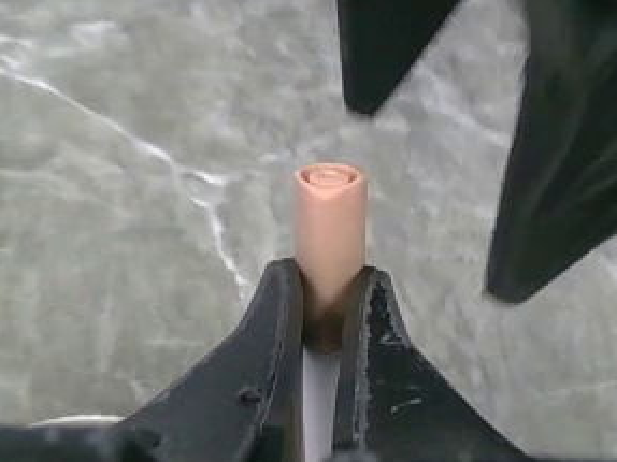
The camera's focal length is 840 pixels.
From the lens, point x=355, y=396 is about 9 cm away.
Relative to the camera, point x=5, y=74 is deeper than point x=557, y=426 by 14 cm.
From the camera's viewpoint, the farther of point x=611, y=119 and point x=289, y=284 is point x=611, y=119.
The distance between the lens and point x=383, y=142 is 47 cm.
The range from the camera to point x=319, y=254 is 14 cm.
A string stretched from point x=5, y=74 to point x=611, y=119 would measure 43 cm.
